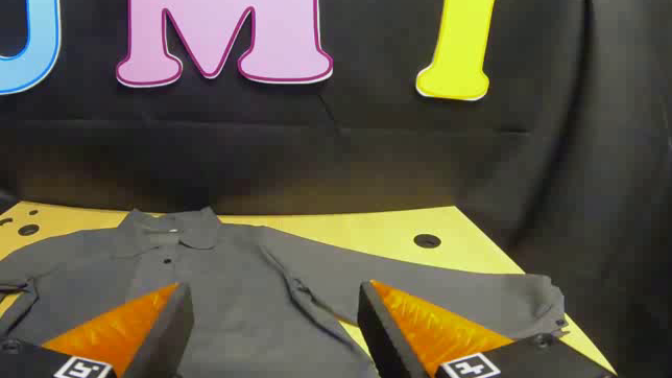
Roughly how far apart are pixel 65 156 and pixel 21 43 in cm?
28.7

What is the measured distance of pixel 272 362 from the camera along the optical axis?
36.3 centimetres

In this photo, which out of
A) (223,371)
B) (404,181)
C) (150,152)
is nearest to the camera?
(223,371)

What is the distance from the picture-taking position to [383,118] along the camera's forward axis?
0.636 metres

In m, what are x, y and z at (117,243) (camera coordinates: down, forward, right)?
(0.136, 0.538, -0.411)

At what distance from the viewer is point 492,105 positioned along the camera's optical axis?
67.4 cm

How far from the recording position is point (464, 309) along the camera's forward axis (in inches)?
18.08

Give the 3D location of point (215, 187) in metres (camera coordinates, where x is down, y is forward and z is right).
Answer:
(0.000, 0.648, -0.243)

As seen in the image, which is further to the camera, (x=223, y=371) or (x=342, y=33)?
(x=342, y=33)

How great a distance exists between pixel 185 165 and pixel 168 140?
68 millimetres

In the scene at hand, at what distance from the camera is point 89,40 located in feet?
1.335

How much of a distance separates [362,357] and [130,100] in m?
0.600

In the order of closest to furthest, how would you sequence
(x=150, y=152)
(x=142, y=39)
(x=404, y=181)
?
1. (x=142, y=39)
2. (x=150, y=152)
3. (x=404, y=181)

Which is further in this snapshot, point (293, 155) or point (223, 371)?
point (293, 155)

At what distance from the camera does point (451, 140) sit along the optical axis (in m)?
0.703

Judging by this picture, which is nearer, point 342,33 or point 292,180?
point 342,33

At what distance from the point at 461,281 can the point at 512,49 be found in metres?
0.545

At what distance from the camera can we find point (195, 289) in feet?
1.562

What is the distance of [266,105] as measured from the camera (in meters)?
0.569

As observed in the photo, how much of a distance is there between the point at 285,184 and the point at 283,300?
0.283m

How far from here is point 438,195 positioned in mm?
794

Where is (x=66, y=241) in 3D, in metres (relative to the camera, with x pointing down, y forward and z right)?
(0.144, 0.498, -0.520)

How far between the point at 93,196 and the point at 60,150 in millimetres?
143
